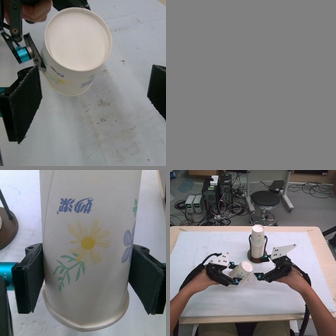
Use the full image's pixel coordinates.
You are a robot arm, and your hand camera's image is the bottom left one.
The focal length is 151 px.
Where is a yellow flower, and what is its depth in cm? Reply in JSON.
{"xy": [88, 245], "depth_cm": 8.0}
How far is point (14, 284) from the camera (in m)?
0.077
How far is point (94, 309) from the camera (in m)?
0.092
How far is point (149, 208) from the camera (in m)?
0.297
